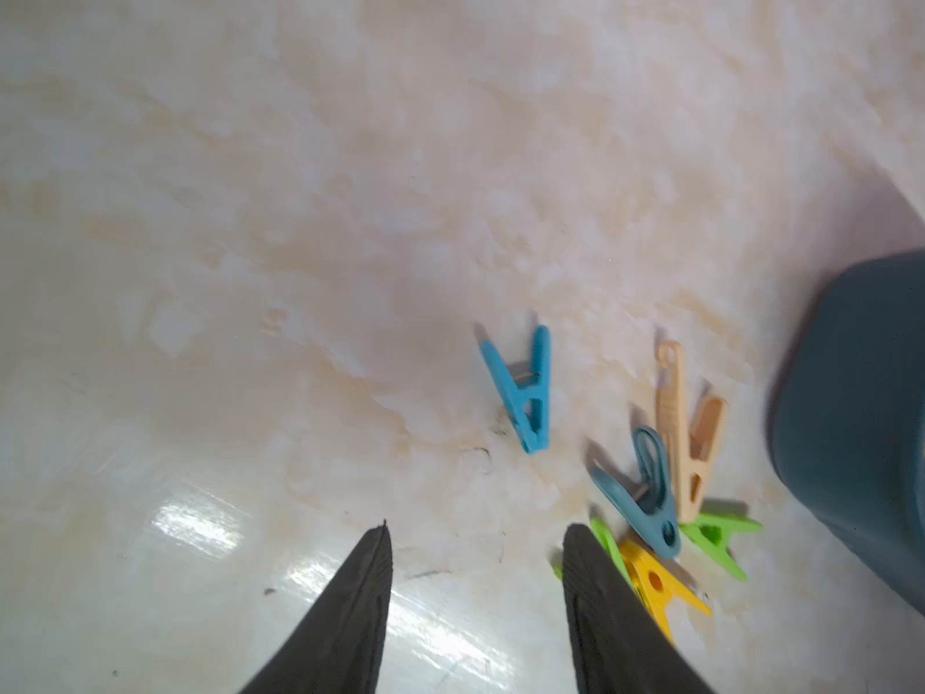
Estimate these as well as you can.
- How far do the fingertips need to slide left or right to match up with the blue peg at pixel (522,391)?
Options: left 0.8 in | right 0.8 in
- right 0.8 in
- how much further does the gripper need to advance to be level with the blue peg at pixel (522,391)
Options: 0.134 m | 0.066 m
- 0.066 m
